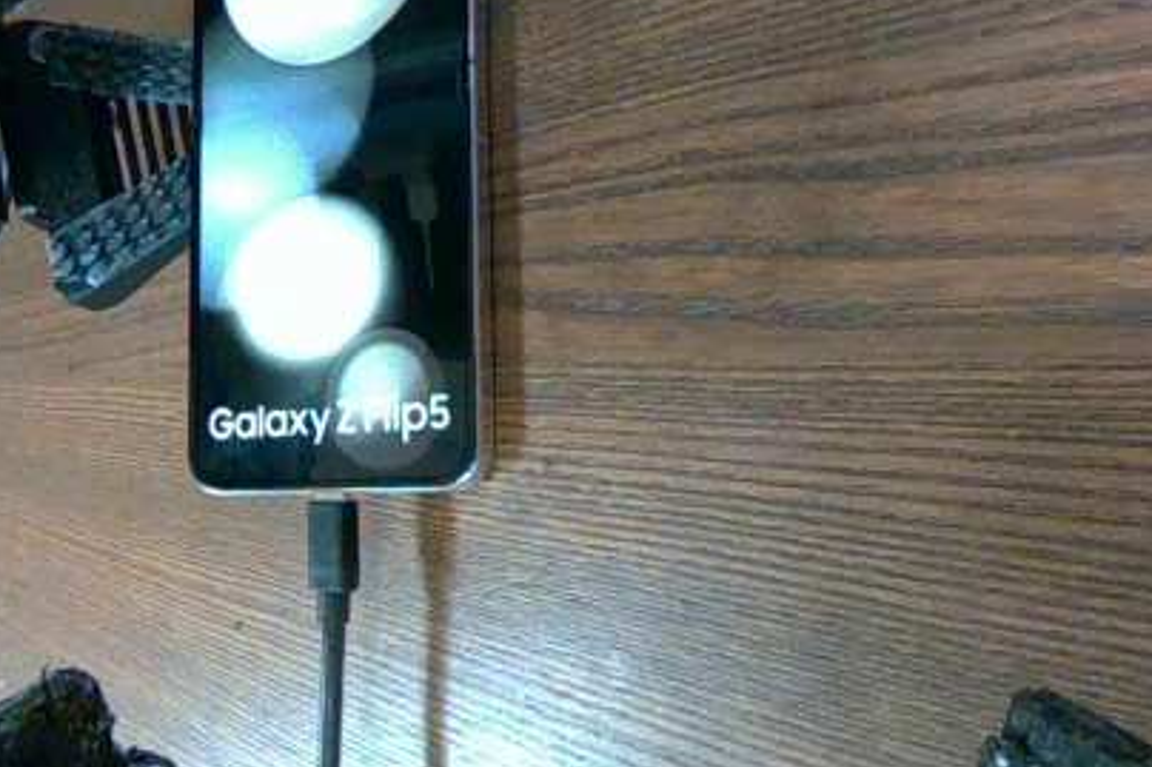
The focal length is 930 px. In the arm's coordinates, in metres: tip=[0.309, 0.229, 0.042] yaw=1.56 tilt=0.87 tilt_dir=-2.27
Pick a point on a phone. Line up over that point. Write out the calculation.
Phone: pixel (337, 181)
Where the gripper would land: (807, 651)
Gap right in the picture ≈ -0.090 m
Gap up in the picture ≈ 0.083 m
Picture right, in the arm's axes = (cos(yaw), sin(yaw)) = (cos(1.56), sin(1.56)) = (0.011, 1.000)
Picture up, in the arm's axes = (-sin(yaw), cos(yaw)) = (-1.000, 0.011)
Move = gap right × picture right + gap up × picture up = -0.090 × (0.011, 1.000) + 0.083 × (-1.000, 0.011) = (-0.084, -0.089) m
Goal = tip + move = (0.309, 0.229) + (-0.084, -0.089) = (0.225, 0.140) m
Length of the move = √((-0.084)² + (-0.089)²) = 0.122 m
Lined up before the move (within 0.02 m)? 0.122 ≥ 0.02, so no
